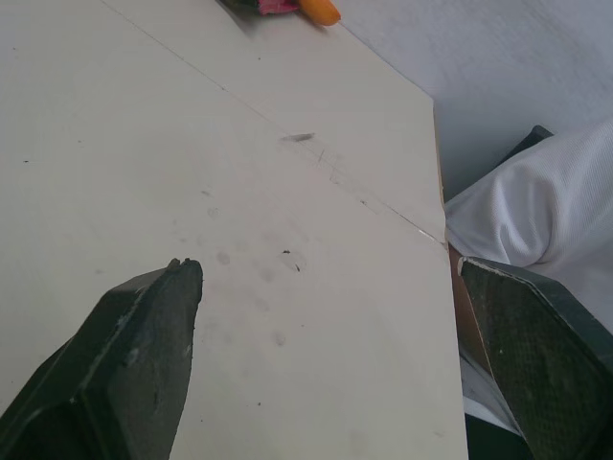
Pixel <485, 299> — depth? Answer: approximately 9 cm
Work out whether pixel <582, 336> or pixel <220, 290> is the more distant one. Answer: pixel <220, 290>
distance pixel <582, 336> and pixel <485, 299> Answer: approximately 3 cm
Who is nearer to the camera, pixel <107, 320> or pixel <428, 436>? Answer: pixel <107, 320>
does pixel <421, 77> sit further than 30 cm away from the lens Answer: yes
I'm wondering how far pixel <107, 320> is from pixel <220, 290>. Answer: approximately 12 cm
What's the camera depth reading for pixel <367, 29>? Answer: approximately 60 cm
How far apart, point to point, are pixel <428, 436> and pixel <421, 77>? Answer: approximately 58 cm
